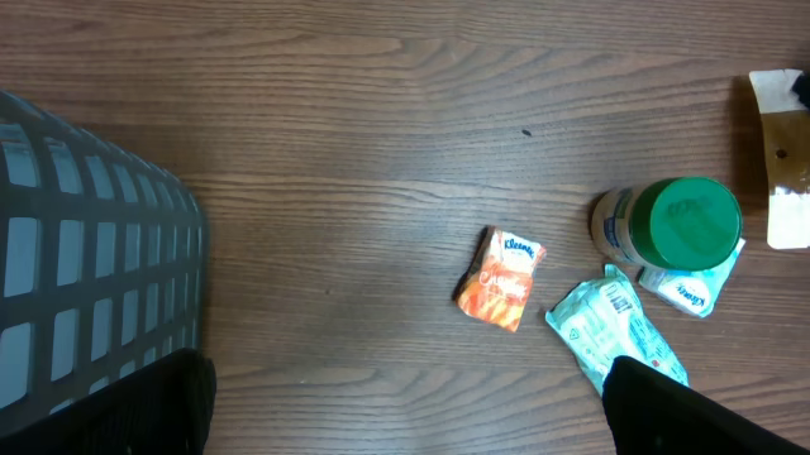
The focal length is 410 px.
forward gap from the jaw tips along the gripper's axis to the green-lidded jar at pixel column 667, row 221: 181 mm
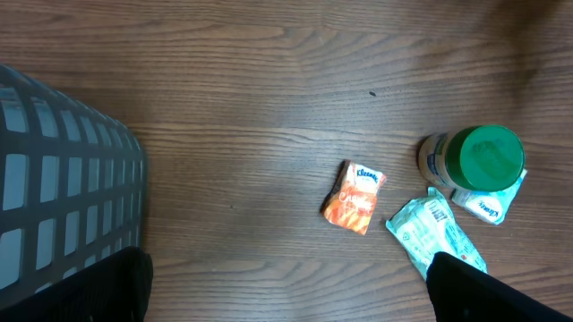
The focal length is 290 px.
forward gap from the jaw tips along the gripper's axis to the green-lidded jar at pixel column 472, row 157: 180 mm
